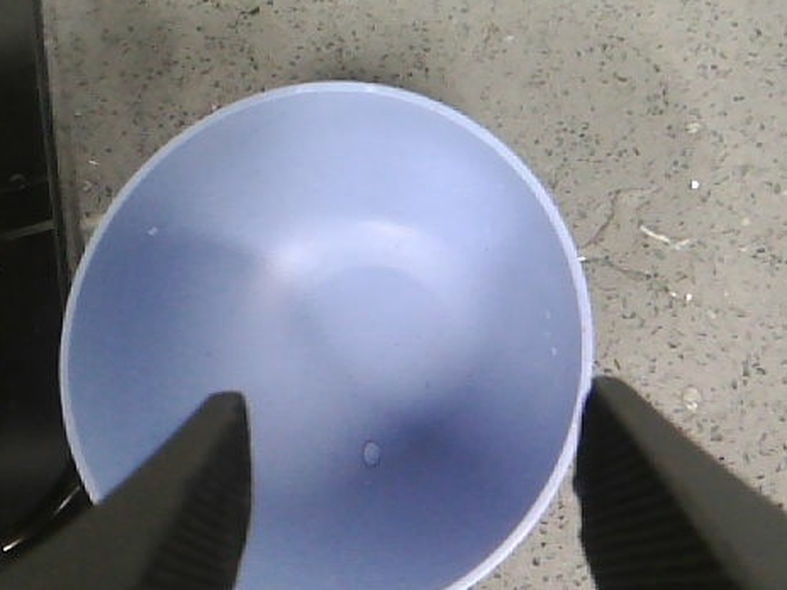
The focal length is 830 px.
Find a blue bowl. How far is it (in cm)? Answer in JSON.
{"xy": [334, 253], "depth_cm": 30.7}
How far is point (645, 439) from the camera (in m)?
0.09
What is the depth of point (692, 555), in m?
0.08
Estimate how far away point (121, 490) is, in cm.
8.7
